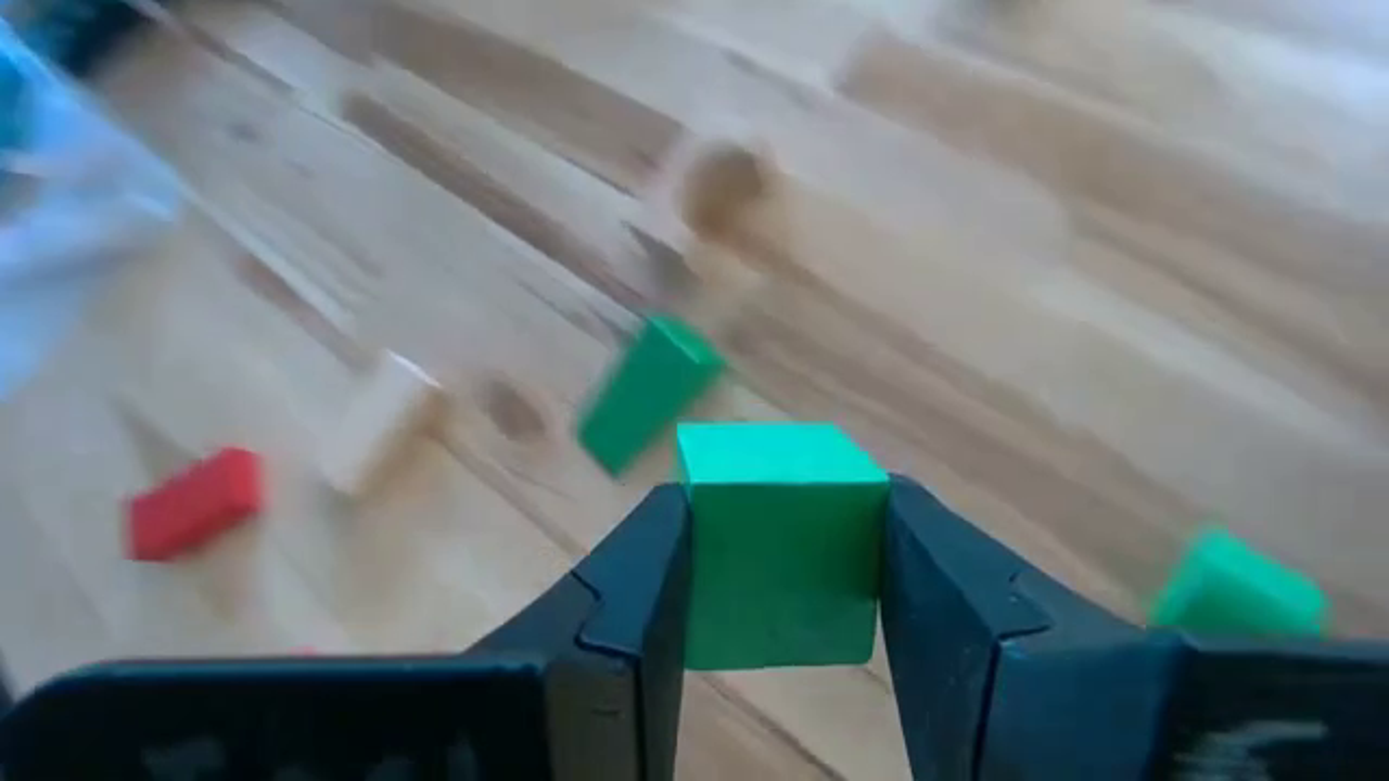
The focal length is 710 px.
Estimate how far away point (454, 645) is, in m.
0.283
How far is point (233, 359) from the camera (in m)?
0.365
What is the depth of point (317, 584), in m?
0.309
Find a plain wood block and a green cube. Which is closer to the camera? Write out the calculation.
Plain wood block: pixel (398, 398), depth ≈ 30.9 cm
Green cube: pixel (784, 480), depth ≈ 10.0 cm
Depths: 10.0 < 30.9
Closer: green cube
